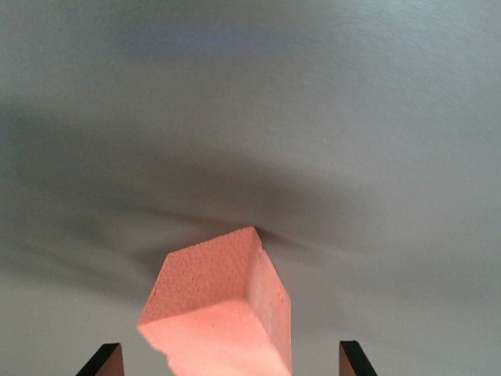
The gripper should point straight at the orange block. How far must it move in each in-plane direction (mm)? Roughly is fine. Say it as you would aloud.
Left seven millimetres; up twelve millimetres.

In this picture, how far from the camera is the orange block (mm)? Roughly is fine. Say it as you would aloud.
One hundred seventy-three millimetres.

